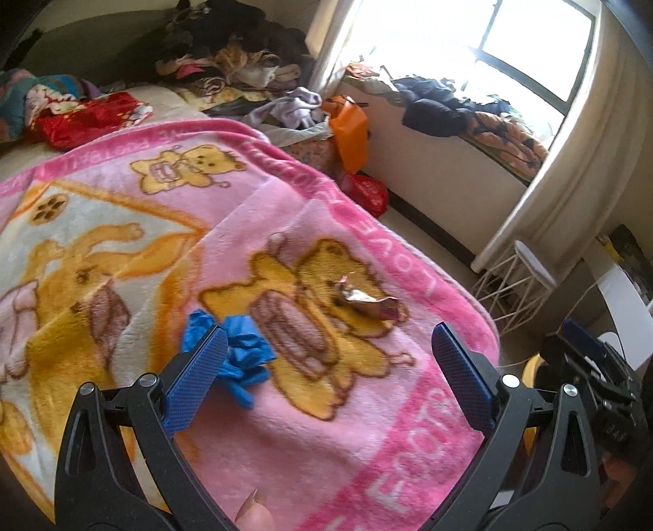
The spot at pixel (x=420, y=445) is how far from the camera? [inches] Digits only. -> 6.9
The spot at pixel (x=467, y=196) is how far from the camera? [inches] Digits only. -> 50.4
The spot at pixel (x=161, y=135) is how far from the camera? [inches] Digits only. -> 17.7
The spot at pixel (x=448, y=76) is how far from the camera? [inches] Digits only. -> 49.5
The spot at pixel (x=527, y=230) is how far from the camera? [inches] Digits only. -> 39.6
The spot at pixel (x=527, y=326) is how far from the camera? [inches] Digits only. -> 46.3
